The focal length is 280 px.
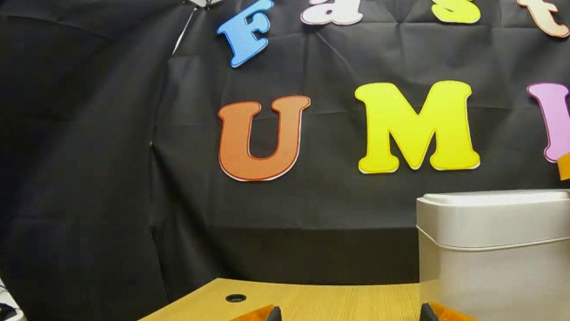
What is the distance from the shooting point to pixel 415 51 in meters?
0.732

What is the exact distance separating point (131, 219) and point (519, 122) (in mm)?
1173

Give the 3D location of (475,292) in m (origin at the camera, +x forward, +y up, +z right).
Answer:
(0.170, -0.127, 0.157)

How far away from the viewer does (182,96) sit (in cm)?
89.0

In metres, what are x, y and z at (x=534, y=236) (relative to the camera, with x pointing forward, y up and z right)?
(0.155, -0.067, 0.206)

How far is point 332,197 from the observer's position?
2.302 feet

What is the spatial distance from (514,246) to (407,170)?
51.9cm

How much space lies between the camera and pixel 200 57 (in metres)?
0.932

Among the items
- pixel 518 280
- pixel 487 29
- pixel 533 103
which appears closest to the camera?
pixel 518 280

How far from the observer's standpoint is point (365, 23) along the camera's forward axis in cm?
79.7

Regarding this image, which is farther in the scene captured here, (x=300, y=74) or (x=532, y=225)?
(x=300, y=74)

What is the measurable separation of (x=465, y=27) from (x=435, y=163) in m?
0.572

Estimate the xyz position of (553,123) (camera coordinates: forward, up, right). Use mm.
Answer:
(512, 158, 743)

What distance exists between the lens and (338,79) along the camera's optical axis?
780 millimetres

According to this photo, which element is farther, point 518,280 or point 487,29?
point 487,29

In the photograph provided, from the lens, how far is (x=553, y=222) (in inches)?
5.88

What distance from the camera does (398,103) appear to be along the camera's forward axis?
2.336ft

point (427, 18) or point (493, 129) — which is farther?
point (427, 18)

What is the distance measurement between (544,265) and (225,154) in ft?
2.619

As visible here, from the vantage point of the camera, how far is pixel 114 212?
0.700 meters

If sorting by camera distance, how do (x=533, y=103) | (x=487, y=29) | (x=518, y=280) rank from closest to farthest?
(x=518, y=280)
(x=533, y=103)
(x=487, y=29)

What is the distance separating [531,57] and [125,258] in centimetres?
144.5

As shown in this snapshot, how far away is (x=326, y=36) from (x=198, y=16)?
1.906 feet
